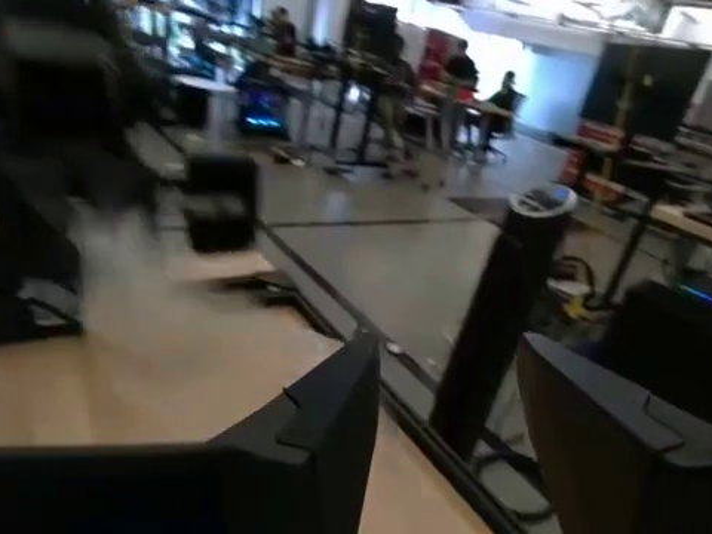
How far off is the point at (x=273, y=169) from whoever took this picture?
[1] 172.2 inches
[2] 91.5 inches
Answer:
[1] 172.2 inches
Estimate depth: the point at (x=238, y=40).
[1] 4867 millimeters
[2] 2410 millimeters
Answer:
[1] 4867 millimeters
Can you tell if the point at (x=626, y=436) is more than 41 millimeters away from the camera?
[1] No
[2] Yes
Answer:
[2] Yes
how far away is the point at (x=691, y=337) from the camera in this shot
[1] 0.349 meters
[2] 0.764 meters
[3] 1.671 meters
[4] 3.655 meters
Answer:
[3] 1.671 meters
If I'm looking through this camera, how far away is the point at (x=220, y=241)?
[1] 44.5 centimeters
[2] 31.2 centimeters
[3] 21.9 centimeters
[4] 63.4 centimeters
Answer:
[2] 31.2 centimeters
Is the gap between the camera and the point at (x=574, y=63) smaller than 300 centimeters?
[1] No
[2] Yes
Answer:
[1] No
